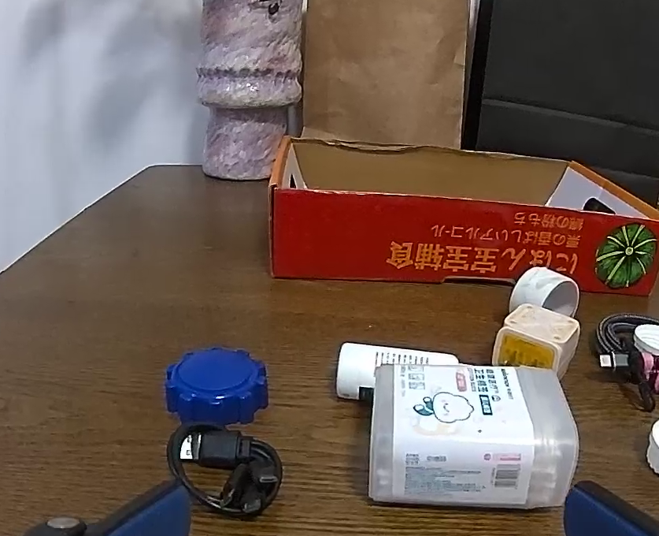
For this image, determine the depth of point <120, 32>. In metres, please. Approximately 0.760 m.
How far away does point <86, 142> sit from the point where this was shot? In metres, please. 0.821 m, roughly.
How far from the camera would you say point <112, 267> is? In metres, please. Depth: 0.453 m.
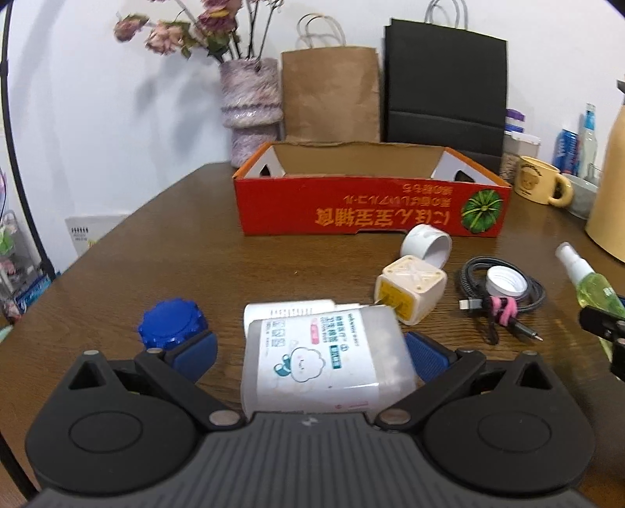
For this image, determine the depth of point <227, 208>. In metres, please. Approximately 0.402 m.
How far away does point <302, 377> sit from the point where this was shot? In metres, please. 0.124 m, roughly.
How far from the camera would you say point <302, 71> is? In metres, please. Depth: 0.514 m.
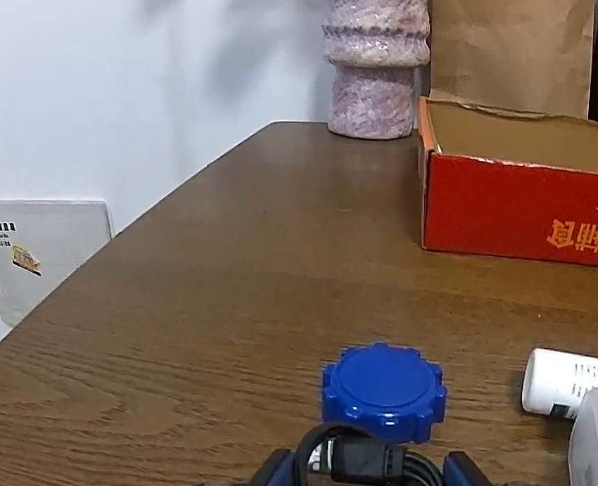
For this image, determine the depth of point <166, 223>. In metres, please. Approximately 0.412 m.
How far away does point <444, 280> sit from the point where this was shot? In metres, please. 0.312 m, roughly.
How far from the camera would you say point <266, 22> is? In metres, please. Depth: 0.710 m.
